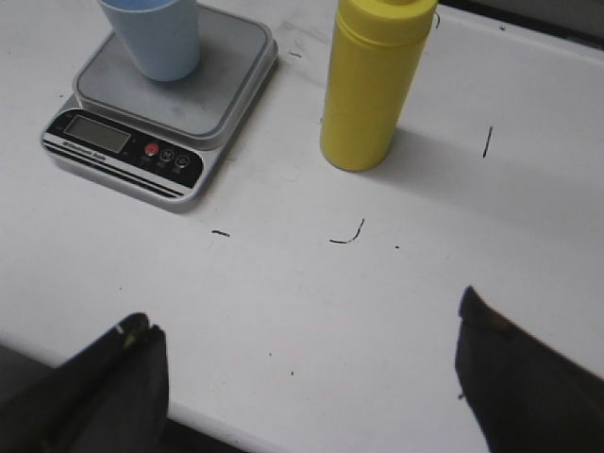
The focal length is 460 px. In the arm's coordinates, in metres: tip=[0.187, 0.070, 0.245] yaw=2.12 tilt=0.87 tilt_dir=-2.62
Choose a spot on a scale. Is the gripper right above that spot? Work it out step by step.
Scale: at (149, 139)
Spot straight below the gripper: (302, 428)
Error right in the image ≈ -0.127 m
Error up in the image ≈ 0.225 m
Image right, in the arm's axes = (cos(yaw), sin(yaw)) = (cos(2.12), sin(2.12)) = (-0.522, 0.853)
Image up, in the arm's axes = (-sin(yaw), cos(yaw)) = (-0.853, -0.522)
Move = error right × image right + error up × image up = -0.127 × (-0.522, 0.853) + 0.225 × (-0.853, -0.522) = (-0.126, -0.226) m
Goal = tip + move = (0.187, 0.070) + (-0.126, -0.226) = (0.061, -0.156) m
Distance to move = √((-0.126)² + (-0.226)²) = 0.259 m
Lined up (within 0.02 m)? 0.259 ≥ 0.02, so no
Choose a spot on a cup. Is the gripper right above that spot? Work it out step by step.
Cup: at (158, 32)
Spot straight below the gripper: (302, 428)
Error right in the image ≈ -0.103 m
Error up in the image ≈ 0.261 m
Image right, in the arm's axes = (cos(yaw), sin(yaw)) = (cos(2.12), sin(2.12)) = (-0.522, 0.853)
Image up, in the arm's axes = (-sin(yaw), cos(yaw)) = (-0.853, -0.522)
Move = error right × image right + error up × image up = -0.103 × (-0.522, 0.853) + 0.261 × (-0.853, -0.522) = (-0.169, -0.224) m
Goal = tip + move = (0.187, 0.070) + (-0.169, -0.224) = (0.018, -0.154) m
Distance to move = √((-0.169)² + (-0.224)²) = 0.281 m
Lined up (within 0.02 m)? 0.281 ≥ 0.02, so no
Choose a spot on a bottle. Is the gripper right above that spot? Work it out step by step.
Bottle: at (380, 35)
Spot straight below the gripper: (302, 428)
Error right in the image ≈ 0.050 m
Error up in the image ≈ 0.203 m
Image right, in the arm's axes = (cos(yaw), sin(yaw)) = (cos(2.12), sin(2.12)) = (-0.522, 0.853)
Image up, in the arm's axes = (-sin(yaw), cos(yaw)) = (-0.853, -0.522)
Move = error right × image right + error up × image up = 0.050 × (-0.522, 0.853) + 0.203 × (-0.853, -0.522) = (-0.199, -0.063) m
Goal = tip + move = (0.187, 0.070) + (-0.199, -0.063) = (-0.012, 0.007) m
Distance to move = √((-0.199)² + (-0.063)²) = 0.209 m
Lined up (within 0.02 m)? 0.209 ≥ 0.02, so no
